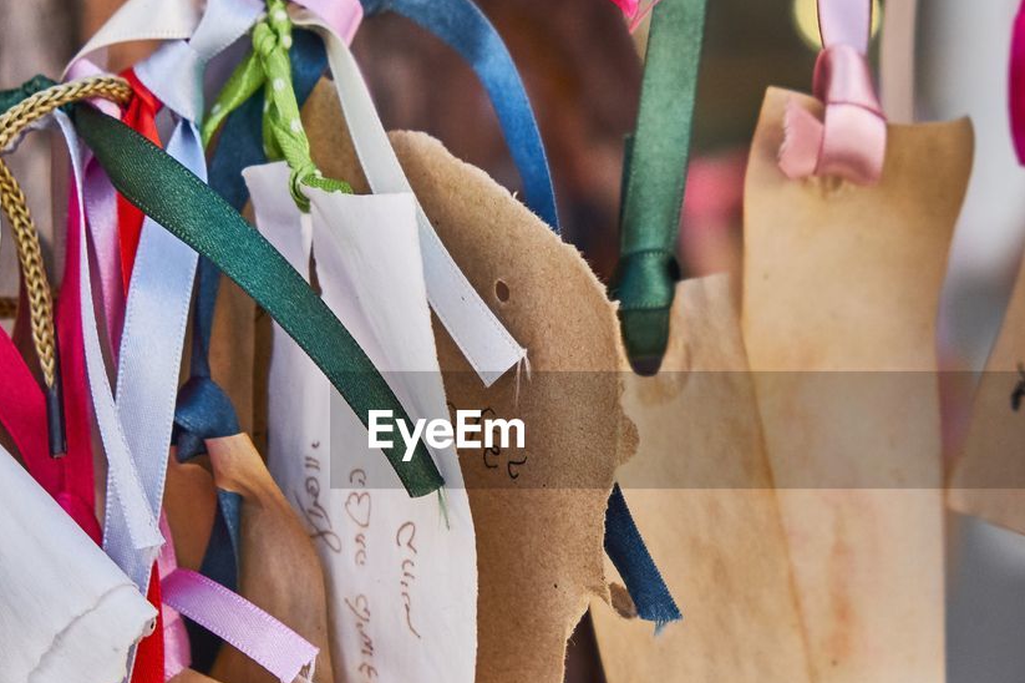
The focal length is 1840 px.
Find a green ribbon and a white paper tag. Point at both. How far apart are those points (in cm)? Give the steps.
Green ribbon: at (234, 257), depth ≈ 31.6 cm
White paper tag: at (387, 583), depth ≈ 33.7 cm
Gap across the image ≈ 6.3 cm
Depth gap = 33.7 - 31.6 = 2.1 cm
Distance = sqrt(gap across the image^2 + depth gap^2) = sqrt(6.3^2 + 2.1^2) = 6.6 cm
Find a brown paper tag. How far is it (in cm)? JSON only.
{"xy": [528, 481], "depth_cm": 32.4}
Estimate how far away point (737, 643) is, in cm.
37.6
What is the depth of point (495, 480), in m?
0.329
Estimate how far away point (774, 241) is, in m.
0.372
